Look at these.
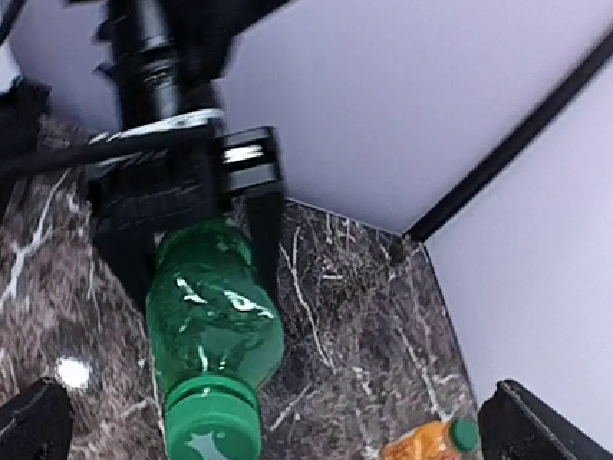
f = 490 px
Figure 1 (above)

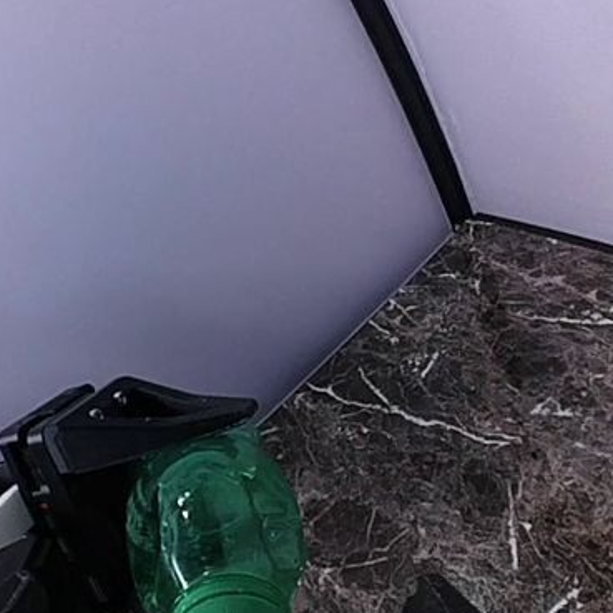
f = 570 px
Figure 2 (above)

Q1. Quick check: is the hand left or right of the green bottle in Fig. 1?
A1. Right.

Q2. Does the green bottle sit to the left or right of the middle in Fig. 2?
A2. Left.

